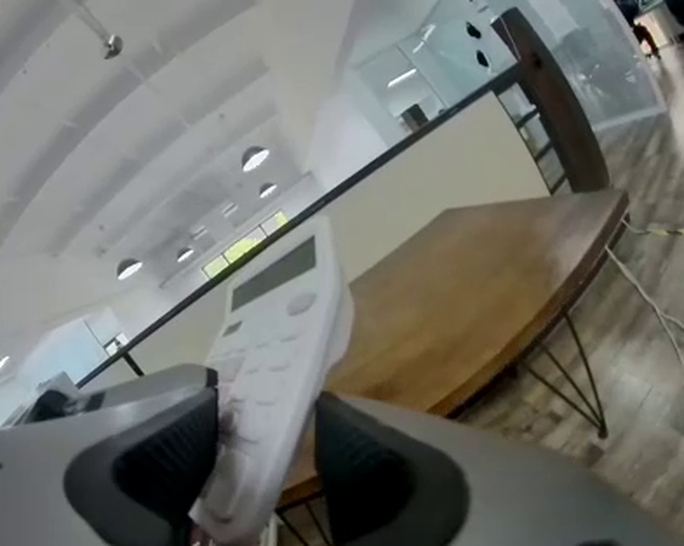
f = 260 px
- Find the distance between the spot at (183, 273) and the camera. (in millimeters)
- 6193 mm
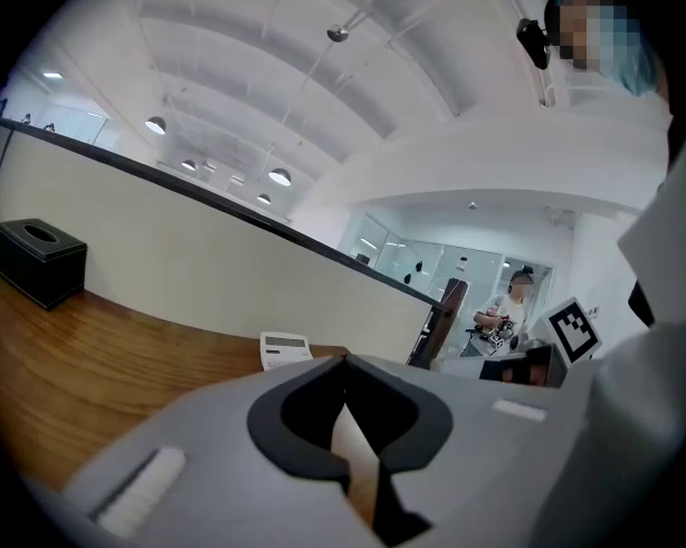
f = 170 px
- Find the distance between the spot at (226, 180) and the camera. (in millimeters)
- 4211 mm
